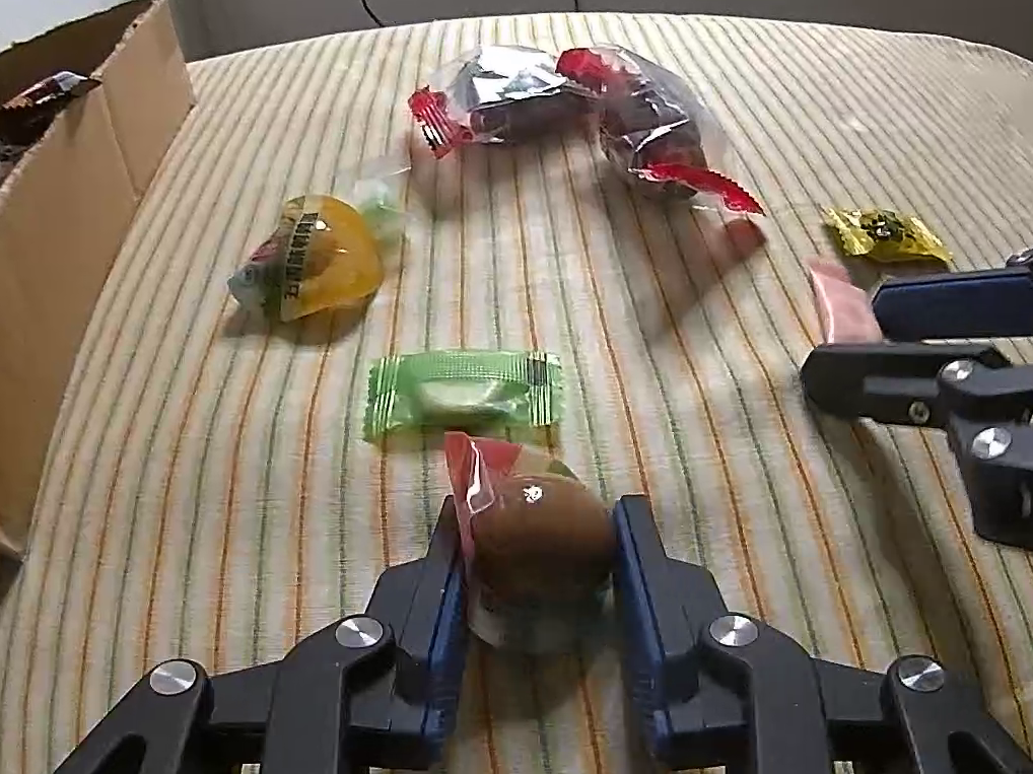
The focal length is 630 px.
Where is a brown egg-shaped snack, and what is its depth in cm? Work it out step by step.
Location: (544, 543)
Edge pixels: (544, 475), (544, 602)
Span in pixels = 602 - 475 = 127 px
Physical span ≈ 2.2 cm
Depth = focal length · physical span / span in pixels = 630 · 2.2 / 127 = 10.9 cm
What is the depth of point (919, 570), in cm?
11.6
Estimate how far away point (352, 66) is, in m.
0.272
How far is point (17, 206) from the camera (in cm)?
12.0
